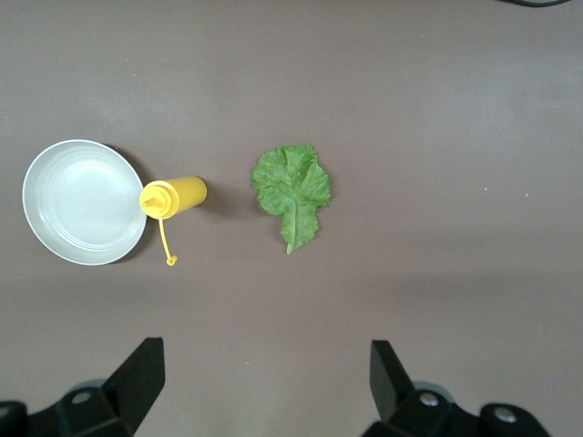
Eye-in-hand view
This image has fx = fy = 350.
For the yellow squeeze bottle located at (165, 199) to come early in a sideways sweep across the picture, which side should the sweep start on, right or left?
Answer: Left.
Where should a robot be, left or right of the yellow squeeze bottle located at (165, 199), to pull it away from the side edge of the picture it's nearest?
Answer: Right.
